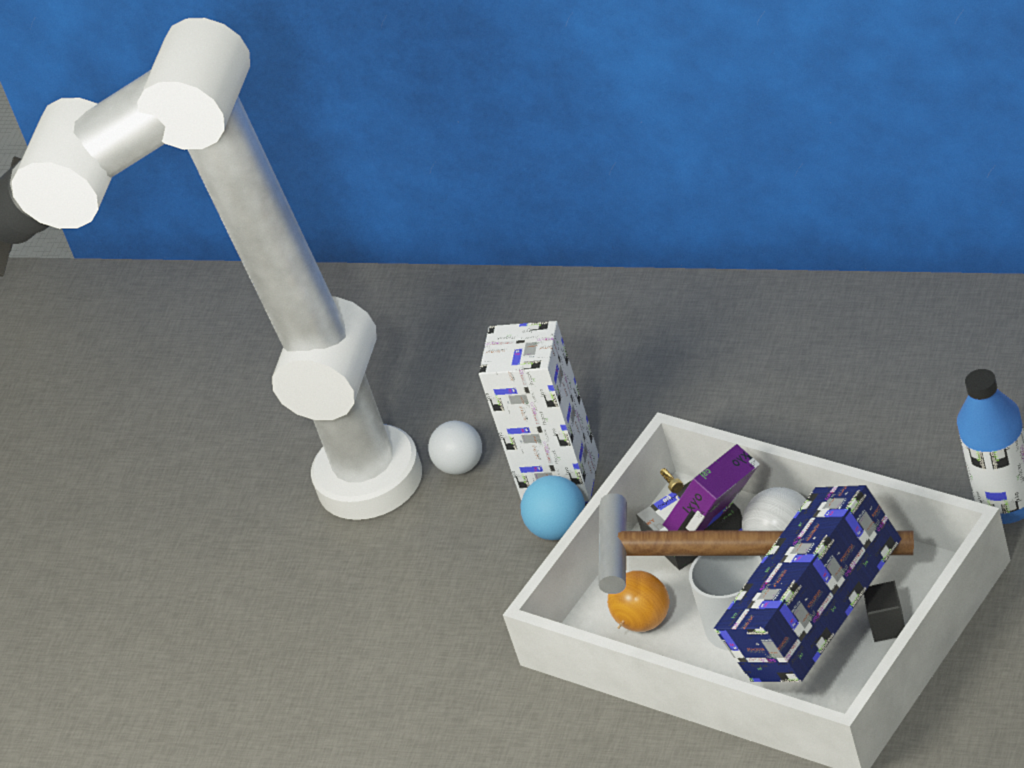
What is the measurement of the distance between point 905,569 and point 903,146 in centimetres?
63.0

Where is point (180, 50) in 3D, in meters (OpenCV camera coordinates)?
(-0.321, -0.323, 3.898)

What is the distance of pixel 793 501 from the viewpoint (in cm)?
402.0

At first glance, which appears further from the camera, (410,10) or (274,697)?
(410,10)

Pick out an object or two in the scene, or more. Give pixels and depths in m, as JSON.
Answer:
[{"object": "hammer", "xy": [679, 543], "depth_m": 3.950}]

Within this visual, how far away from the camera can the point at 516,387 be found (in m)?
4.082

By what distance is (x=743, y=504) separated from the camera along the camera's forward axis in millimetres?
4130

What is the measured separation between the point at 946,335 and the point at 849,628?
0.418 metres

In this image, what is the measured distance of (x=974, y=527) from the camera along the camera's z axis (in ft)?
12.890

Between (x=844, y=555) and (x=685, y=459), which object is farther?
(x=685, y=459)

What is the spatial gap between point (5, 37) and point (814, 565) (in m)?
1.363

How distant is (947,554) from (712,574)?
0.772 feet

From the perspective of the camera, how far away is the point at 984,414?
3940mm

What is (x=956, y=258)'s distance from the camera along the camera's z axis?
455.3cm

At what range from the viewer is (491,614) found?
13.471 feet

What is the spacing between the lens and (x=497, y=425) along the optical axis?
13.534ft

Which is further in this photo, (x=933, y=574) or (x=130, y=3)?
(x=130, y=3)

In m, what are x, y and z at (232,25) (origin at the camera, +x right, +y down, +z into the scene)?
(-0.319, -0.410, 4.603)
